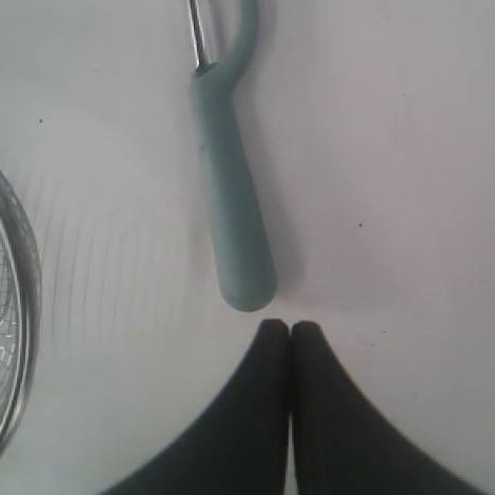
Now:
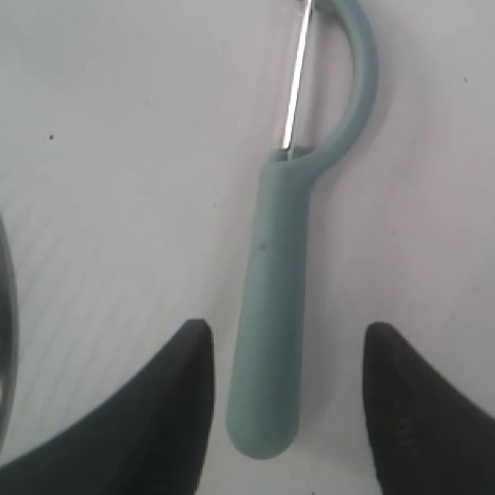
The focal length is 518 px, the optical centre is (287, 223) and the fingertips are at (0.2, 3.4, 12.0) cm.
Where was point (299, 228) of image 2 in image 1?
[229, 125]
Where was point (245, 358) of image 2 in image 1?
[218, 237]
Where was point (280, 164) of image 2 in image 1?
[199, 79]
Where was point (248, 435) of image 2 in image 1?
[237, 294]
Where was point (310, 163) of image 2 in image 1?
[222, 71]
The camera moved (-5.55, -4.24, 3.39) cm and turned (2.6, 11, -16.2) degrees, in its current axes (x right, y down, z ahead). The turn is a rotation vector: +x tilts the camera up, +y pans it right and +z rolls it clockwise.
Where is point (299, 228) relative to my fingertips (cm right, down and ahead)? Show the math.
Match in image 1: (229, 125)
Lens distortion: small
With the camera's turn undone = (229, 125) rotated by (-2.6, -11, 16.2) degrees = (155, 119)
Parallax in x = 155 - 299 = -144 px
Pixels from centre = 155 - 287 = -132 px
Depth = (focal length · move right - pixels from centre · move ahead) / parallax = (518 · (-5.55) - (-132) · 3.39) / (-144) = (-2874.9 - (-447.48)) / (-144) = -2427.42 / (-144) = 16.9 cm
Right of the camera = (x - centre x) · depth / focal length = (299 - 287) · 16.9 / 518 = 0.4 cm
Down from the camera = (y - centre y) · depth / focal length = (228 - 223) · 16.9 / 518 = 0.2 cm
Offset = (right, down, depth) - fingertips = (0.4, 0.2, 16.9) - (0.2, 3.4, 12.0) = (0.2, -3.2, 4.9) cm
Between the fingers? no
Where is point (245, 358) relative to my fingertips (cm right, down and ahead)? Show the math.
Match in image 1: (218, 237)
Lens distortion: small
With the camera's turn undone = (218, 237) rotated by (-2.6, -11, 16.2) degrees = (109, 226)
Parallax in x = 109 - 245 = -136 px
Pixels from centre = 109 - 287 = -178 px
Depth = (focal length · move right - pixels from centre · move ahead) / parallax = (518 · (-5.55) - (-178) · 3.39) / (-136) = (-2874.9 - (-603.42)) / (-136) = -2271.48 / (-136) = 16.7 cm
Right of the camera = (x - centre x) · depth / focal length = (245 - 287) · 16.7 / 518 = -1.4 cm
Down from the camera = (y - centre y) · depth / focal length = (358 - 223) · 16.7 / 518 = 4.4 cm
Offset = (right, down, depth) - fingertips = (-1.4, 4.4, 16.7) - (0.2, 3.4, 12.0) = (-1.6, 1.0, 4.7) cm
Between the fingers? no
